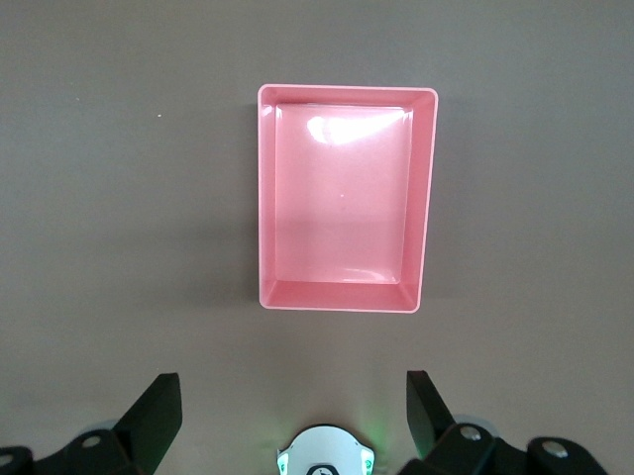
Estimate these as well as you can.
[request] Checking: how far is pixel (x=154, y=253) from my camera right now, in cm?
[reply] 66.9 cm
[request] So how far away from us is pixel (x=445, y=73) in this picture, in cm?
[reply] 59.0 cm
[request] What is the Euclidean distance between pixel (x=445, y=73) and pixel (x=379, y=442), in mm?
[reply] 680 mm
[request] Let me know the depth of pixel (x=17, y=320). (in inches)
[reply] 27.8 in
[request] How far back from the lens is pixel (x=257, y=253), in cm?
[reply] 66.4 cm
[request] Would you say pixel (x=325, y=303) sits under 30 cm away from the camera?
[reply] nope
